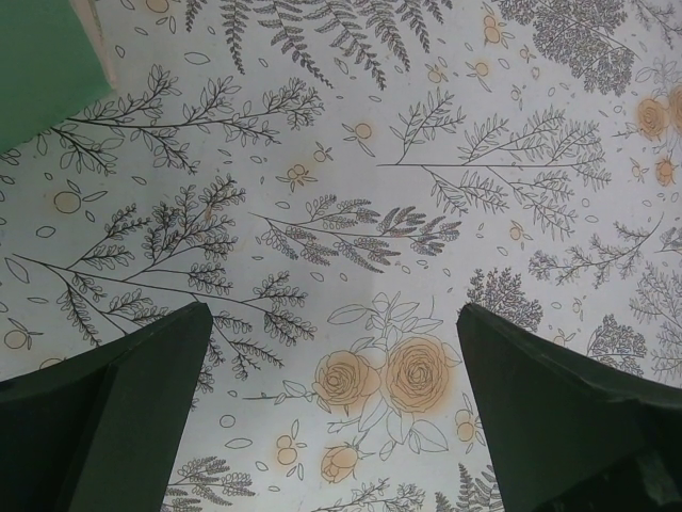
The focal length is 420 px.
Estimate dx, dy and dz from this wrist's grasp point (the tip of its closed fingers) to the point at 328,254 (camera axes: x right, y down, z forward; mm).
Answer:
(-3, -22, 50)

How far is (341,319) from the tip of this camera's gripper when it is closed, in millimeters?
51

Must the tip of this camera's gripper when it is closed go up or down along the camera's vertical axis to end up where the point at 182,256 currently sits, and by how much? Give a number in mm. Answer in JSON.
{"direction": "up", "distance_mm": 21}

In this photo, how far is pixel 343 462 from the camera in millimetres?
196

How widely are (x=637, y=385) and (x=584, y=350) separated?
204 mm

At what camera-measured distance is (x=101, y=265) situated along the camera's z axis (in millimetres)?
164

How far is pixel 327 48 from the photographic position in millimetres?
204

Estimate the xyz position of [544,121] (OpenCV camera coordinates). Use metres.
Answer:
(0.123, -0.087, 0.253)

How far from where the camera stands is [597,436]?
0.071 meters

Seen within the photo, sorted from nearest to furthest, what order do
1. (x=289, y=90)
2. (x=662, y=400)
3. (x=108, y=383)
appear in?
(x=662, y=400), (x=108, y=383), (x=289, y=90)

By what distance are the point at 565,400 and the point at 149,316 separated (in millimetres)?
152

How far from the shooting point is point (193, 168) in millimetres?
179

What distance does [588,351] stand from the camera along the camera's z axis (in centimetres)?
25.6

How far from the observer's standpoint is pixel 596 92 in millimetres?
271

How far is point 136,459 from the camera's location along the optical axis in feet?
0.320

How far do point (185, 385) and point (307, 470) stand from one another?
9.1cm

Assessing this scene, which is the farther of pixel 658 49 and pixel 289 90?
pixel 658 49

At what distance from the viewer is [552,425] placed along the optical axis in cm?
8.6

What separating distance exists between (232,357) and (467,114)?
0.588 feet

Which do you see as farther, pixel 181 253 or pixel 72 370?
pixel 181 253

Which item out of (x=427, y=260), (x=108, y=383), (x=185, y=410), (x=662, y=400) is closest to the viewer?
(x=662, y=400)

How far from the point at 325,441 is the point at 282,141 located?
5.58 inches

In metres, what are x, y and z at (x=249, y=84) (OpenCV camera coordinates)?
(-0.043, -0.081, 0.189)

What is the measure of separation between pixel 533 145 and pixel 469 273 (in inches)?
3.61

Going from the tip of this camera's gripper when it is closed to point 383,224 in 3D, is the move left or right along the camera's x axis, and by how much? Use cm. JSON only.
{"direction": "right", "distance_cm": 2.4}

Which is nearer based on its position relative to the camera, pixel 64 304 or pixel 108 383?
pixel 108 383

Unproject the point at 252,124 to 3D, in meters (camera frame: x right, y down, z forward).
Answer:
(-0.042, -0.063, 0.189)
